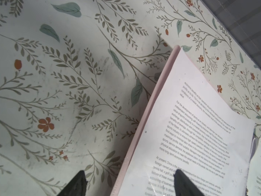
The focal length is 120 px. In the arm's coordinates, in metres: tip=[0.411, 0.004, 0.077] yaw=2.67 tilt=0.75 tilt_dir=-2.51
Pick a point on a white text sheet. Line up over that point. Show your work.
White text sheet: at (192, 120)
Going straight down, the gripper lands at: (109, 161)
Offset right in the image ≈ 0.117 m
Offset up in the image ≈ 0.047 m
Image right, in the arm's axes = (cos(yaw), sin(yaw)) = (cos(2.67), sin(2.67)) = (-0.891, 0.454)
Image up, in the arm's axes = (-sin(yaw), cos(yaw)) = (-0.454, -0.891)
Move = offset right × image right + offset up × image up = 0.117 × (-0.891, 0.454) + 0.047 × (-0.454, -0.891) = (-0.126, 0.011) m
New position = tip + move = (0.411, 0.004) + (-0.126, 0.011) = (0.285, 0.015) m
Distance to move = √((-0.126)² + 0.011²) = 0.126 m
Lined up before moving (within 0.02 m)? 0.126 ≥ 0.02, so no
